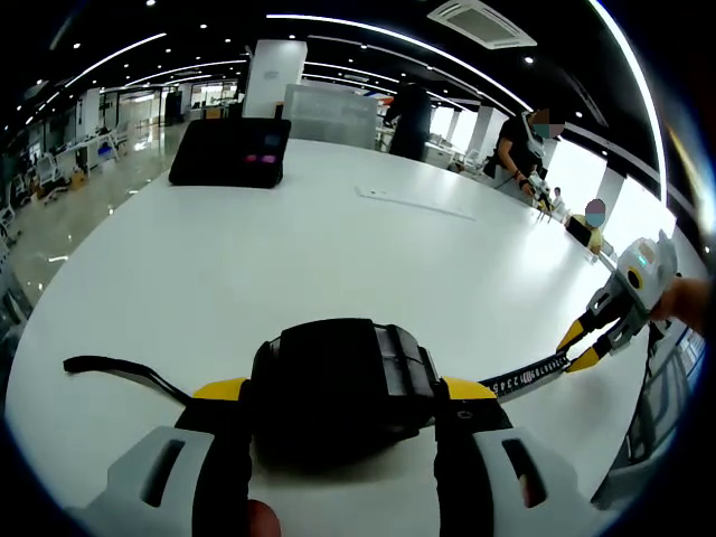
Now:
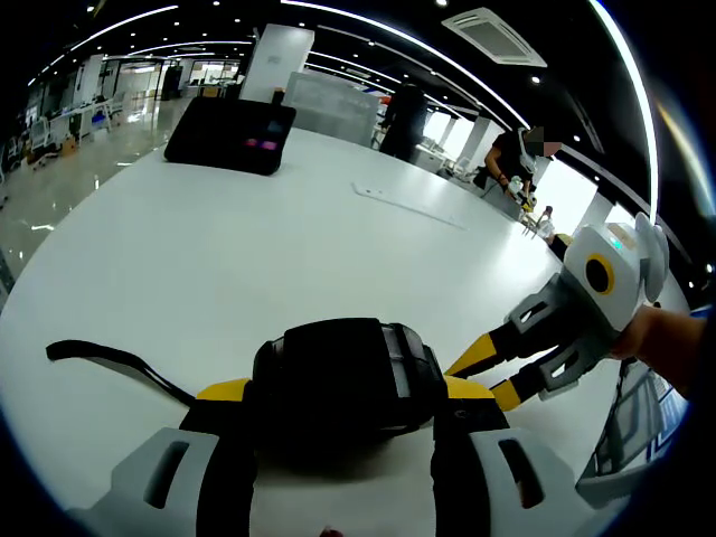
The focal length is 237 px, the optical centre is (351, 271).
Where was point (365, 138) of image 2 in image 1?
[369, 141]
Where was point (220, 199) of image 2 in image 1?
[225, 216]
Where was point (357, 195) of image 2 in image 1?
[361, 197]
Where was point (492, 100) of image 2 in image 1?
[492, 87]
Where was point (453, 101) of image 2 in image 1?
[454, 94]
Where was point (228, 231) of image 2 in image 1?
[233, 245]
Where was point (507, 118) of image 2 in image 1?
[509, 103]
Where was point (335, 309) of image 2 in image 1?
[339, 313]
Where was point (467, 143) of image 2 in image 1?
[473, 135]
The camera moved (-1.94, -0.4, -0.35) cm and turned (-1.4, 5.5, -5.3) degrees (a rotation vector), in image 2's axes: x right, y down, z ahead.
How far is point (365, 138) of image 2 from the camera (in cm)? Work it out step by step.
In image 1: (369, 141)
Lens distortion: too large to triangulate
Estimated depth ~ 102.9 cm
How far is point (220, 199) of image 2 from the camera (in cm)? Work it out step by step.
In image 1: (225, 216)
Lens distortion: too large to triangulate
Estimated depth ~ 28.3 cm
